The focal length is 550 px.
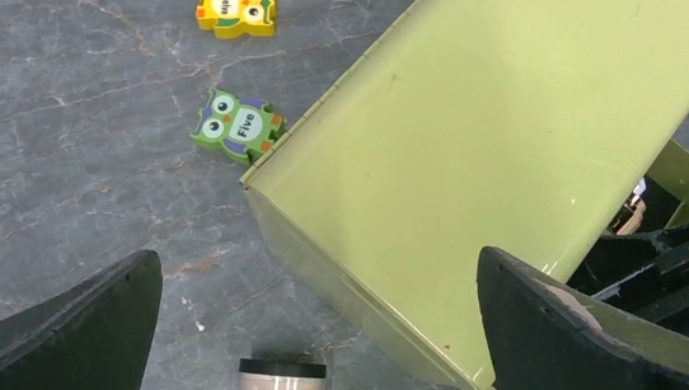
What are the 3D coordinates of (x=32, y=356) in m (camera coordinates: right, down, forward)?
(-0.047, 0.024, 0.080)

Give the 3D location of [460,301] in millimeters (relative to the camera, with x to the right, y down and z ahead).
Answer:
(53, 49, 257)

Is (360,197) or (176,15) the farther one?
(176,15)

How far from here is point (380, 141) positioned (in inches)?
10.40

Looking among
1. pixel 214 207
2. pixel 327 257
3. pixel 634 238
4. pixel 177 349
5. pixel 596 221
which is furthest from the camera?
pixel 214 207

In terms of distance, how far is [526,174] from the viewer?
27.5 cm

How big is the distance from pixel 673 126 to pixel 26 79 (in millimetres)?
500

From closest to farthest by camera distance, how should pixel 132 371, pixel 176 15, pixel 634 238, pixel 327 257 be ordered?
pixel 132 371 < pixel 327 257 < pixel 634 238 < pixel 176 15

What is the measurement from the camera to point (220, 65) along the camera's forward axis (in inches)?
19.36

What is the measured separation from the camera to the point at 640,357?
78 mm

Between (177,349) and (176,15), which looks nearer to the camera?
(177,349)

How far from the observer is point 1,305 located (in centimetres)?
42.1

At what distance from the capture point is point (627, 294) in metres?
0.294

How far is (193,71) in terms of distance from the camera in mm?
488

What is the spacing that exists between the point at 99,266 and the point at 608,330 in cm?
42.1

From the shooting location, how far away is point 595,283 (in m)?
0.317

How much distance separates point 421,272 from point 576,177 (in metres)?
0.096

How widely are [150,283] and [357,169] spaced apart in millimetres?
138

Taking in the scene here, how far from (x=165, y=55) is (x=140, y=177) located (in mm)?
118

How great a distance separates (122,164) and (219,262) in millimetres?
121

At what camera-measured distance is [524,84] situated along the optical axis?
283 millimetres

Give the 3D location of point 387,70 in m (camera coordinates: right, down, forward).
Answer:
(0.021, -0.061, 0.272)

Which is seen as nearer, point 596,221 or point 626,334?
point 626,334
